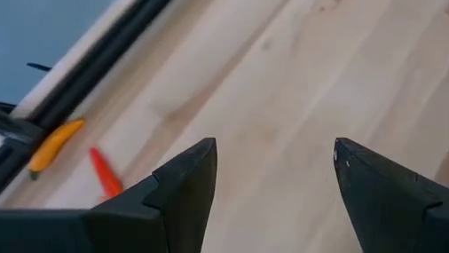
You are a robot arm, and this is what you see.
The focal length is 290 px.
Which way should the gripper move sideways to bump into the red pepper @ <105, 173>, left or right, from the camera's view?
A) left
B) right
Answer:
A)
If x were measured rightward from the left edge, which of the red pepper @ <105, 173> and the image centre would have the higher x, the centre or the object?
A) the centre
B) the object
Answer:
A)
